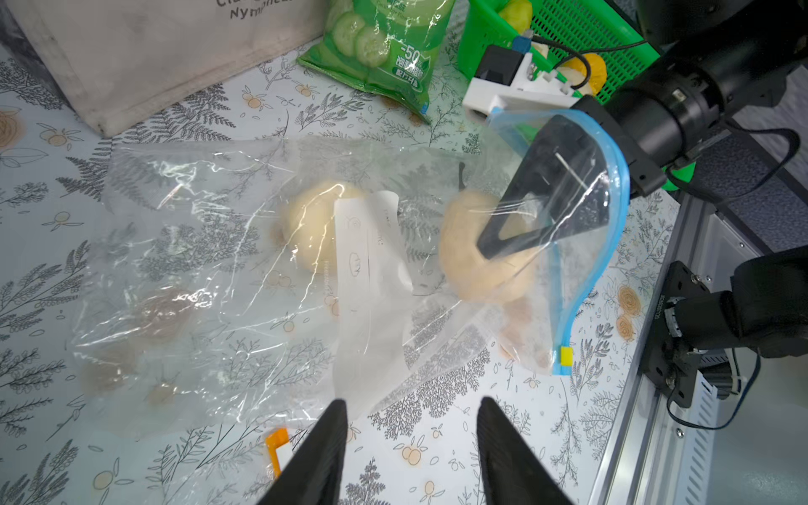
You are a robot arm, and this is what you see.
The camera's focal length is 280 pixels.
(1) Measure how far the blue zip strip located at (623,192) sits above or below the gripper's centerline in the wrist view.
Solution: 47 millimetres up
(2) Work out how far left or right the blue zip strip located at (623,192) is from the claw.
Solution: 112 millimetres to the right
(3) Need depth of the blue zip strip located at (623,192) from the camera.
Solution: 147 millimetres
